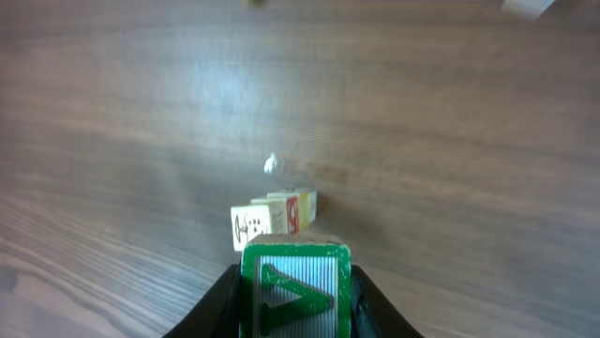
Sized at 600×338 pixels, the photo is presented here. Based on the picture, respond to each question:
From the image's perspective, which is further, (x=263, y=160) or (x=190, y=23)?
(x=190, y=23)

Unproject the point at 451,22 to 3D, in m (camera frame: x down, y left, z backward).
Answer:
(-0.133, -0.141, -0.276)

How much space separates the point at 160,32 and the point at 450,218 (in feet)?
1.281

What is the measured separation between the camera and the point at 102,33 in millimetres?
406

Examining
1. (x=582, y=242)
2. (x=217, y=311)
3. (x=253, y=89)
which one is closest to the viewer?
(x=217, y=311)

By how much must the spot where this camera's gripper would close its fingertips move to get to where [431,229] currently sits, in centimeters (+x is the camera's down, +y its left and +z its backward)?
(2.2, -12.6, -18.8)

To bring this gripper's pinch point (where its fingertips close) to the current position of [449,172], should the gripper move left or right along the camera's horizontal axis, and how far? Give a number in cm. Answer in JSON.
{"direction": "right", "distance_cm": 14.0}

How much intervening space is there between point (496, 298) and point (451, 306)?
1.51 inches

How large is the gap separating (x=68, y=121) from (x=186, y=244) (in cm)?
25.3

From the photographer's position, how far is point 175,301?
0.374 metres

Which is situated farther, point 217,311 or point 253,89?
point 253,89

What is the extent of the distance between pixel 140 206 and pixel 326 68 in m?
0.287

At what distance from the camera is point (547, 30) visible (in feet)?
0.832

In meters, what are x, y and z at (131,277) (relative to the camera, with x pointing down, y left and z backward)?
(0.143, 0.216, -0.395)

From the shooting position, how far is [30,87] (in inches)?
17.77

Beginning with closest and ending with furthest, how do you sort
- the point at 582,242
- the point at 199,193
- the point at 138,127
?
the point at 582,242, the point at 199,193, the point at 138,127

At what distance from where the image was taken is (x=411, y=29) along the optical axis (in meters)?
0.286

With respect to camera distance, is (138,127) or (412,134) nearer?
(412,134)

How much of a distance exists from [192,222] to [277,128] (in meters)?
0.154

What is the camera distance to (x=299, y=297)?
3.21 inches

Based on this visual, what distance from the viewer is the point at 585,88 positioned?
0.246 meters

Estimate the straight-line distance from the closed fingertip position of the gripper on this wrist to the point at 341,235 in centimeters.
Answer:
22.1

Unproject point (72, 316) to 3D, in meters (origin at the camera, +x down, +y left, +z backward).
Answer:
(0.212, 0.320, -0.429)

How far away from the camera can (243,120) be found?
0.342 meters

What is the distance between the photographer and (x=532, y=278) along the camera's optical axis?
0.259 meters

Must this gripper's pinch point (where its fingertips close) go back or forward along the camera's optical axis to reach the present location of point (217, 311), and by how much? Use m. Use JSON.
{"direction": "back", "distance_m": 0.030}

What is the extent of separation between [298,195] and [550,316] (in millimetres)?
237
